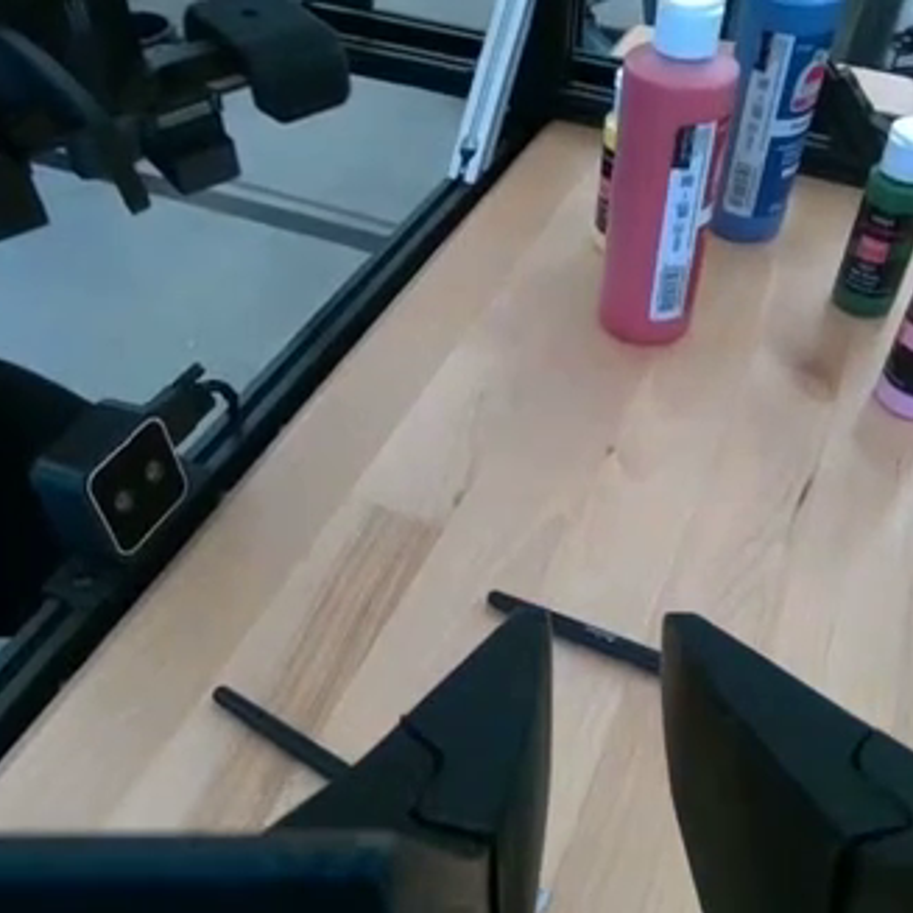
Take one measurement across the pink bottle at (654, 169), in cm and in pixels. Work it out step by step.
Actual size ≈ 4.6 cm
Opposite edges: (616, 165), (719, 176)
Size in pixels = √((719 - 616)² + (176 - 165)²) = 104 px
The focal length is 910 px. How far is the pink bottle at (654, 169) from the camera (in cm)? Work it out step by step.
Depth = focal length × actual size / size in pixels = 910 × 4.6 / 104 = 40.2 cm
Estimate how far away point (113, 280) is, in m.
1.884
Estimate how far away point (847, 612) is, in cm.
36.2
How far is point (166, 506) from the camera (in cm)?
36.3
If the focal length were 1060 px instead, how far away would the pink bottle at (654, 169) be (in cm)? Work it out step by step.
Depth = focal length × actual size / size in pixels = 1060 × 4.6 / 104 = 46.9 cm
